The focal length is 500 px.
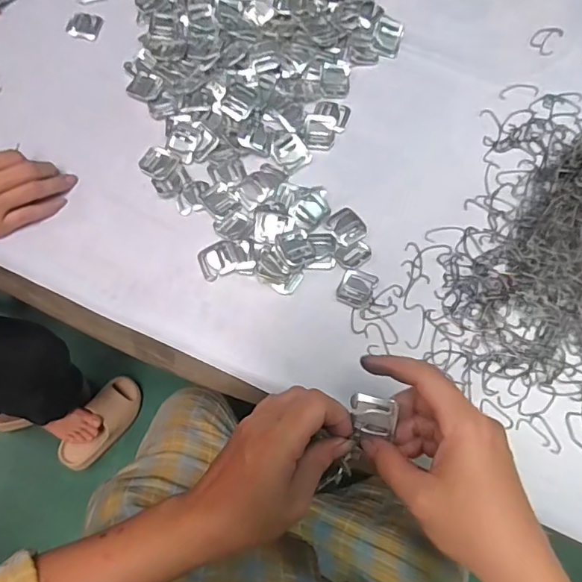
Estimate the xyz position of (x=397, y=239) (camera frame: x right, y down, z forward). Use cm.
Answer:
(9.6, -4.6, 47.2)

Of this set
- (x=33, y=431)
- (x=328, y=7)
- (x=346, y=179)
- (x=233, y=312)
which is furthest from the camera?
(x=33, y=431)

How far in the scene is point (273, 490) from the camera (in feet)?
0.93

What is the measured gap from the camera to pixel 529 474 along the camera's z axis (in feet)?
1.33

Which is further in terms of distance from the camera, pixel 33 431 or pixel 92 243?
pixel 33 431

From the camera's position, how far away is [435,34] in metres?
0.56

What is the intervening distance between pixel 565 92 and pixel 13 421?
1.20 metres

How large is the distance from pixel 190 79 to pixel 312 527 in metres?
0.47

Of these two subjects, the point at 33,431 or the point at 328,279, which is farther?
the point at 33,431

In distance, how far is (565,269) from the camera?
45.5 centimetres

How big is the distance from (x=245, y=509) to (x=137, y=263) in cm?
25.6

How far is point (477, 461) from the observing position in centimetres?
25.8

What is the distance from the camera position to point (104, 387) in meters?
1.12

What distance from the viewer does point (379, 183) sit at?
49.3cm

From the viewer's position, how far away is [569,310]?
449 millimetres

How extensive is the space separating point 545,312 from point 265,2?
1.368 feet

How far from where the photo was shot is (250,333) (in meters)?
0.43

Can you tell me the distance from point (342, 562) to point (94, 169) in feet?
1.46

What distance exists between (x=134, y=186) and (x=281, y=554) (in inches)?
13.90

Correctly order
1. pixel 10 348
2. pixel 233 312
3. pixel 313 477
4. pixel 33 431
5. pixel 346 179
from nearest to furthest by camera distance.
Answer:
pixel 313 477 → pixel 233 312 → pixel 346 179 → pixel 10 348 → pixel 33 431

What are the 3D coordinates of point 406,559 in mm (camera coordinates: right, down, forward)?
(117, 275, 491)

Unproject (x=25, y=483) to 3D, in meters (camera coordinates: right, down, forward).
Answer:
(-0.644, 0.467, 1.117)

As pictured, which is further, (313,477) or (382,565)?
(382,565)
